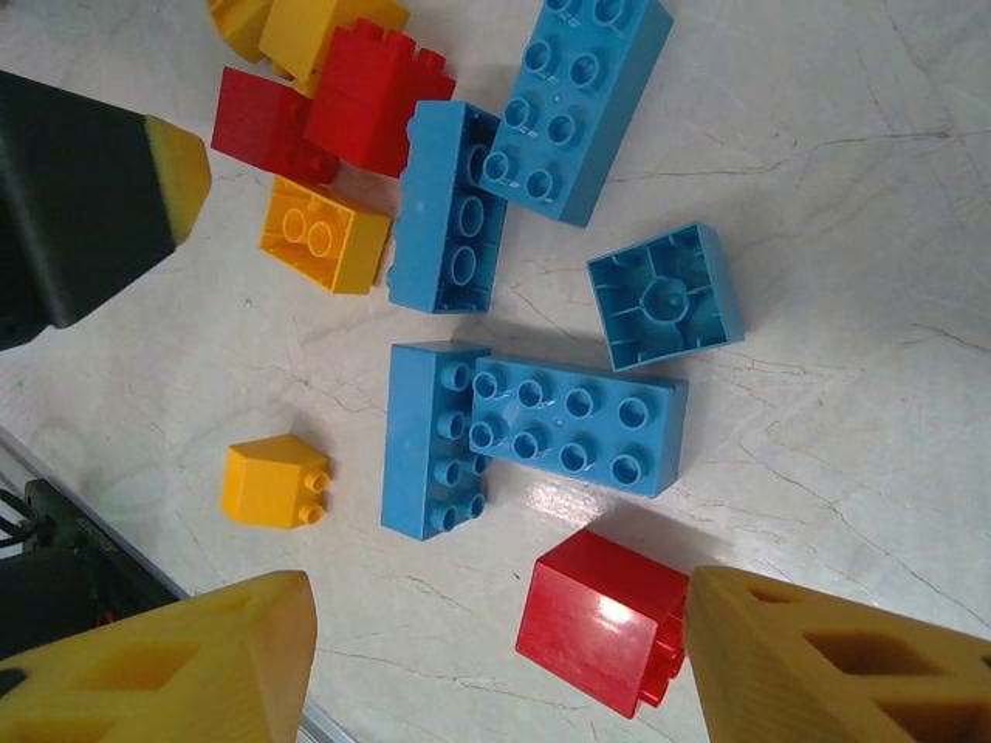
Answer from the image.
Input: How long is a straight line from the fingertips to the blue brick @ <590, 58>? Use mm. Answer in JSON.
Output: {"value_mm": 143}
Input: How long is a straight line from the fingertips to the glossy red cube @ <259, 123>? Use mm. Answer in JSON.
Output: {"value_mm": 207}
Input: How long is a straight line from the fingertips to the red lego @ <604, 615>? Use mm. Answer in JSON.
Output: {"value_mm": 85}
